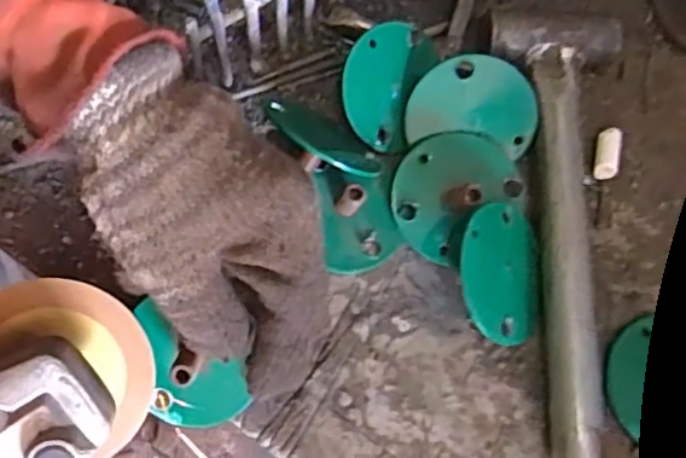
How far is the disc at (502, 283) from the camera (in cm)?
34.7
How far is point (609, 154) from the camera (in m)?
0.390
